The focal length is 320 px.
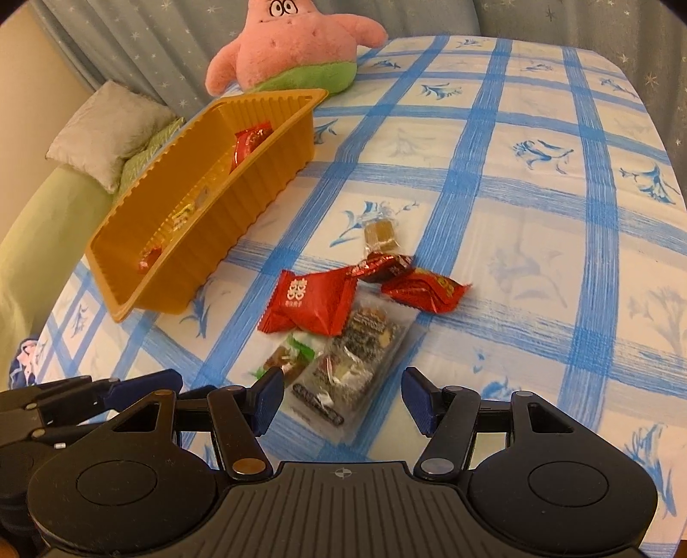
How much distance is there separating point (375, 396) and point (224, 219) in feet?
0.606

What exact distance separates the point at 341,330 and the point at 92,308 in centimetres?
37.6

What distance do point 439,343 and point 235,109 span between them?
367 millimetres

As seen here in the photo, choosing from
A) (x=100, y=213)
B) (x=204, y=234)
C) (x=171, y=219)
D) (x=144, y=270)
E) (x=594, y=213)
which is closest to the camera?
(x=594, y=213)

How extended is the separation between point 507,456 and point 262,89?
0.434m

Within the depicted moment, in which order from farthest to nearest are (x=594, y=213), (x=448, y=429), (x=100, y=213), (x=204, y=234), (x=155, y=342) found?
(x=100, y=213) > (x=155, y=342) > (x=204, y=234) > (x=594, y=213) > (x=448, y=429)

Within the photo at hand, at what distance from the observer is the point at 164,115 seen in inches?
38.72

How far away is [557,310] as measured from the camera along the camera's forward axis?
0.161 m

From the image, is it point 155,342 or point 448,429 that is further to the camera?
point 155,342

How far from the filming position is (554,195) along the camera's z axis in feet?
0.646

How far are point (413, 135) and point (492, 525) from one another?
1.027 feet

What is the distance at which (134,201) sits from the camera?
32.7 centimetres

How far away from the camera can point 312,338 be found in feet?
0.640

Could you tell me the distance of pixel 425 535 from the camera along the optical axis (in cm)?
4.0

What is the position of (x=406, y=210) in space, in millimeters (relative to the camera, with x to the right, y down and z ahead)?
(49, -66, 237)

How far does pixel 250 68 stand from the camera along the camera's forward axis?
12.42 inches

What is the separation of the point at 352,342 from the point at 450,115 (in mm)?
261

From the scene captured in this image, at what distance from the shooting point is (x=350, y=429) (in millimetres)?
156

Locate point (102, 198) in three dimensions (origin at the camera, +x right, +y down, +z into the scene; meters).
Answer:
(-0.945, -0.386, 0.957)

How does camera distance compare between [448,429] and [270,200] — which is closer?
[448,429]

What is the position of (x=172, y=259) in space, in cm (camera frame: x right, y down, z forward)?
(-13.0, -2.9, 22.0)

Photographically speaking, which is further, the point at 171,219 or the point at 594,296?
the point at 171,219

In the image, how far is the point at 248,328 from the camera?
0.232 m
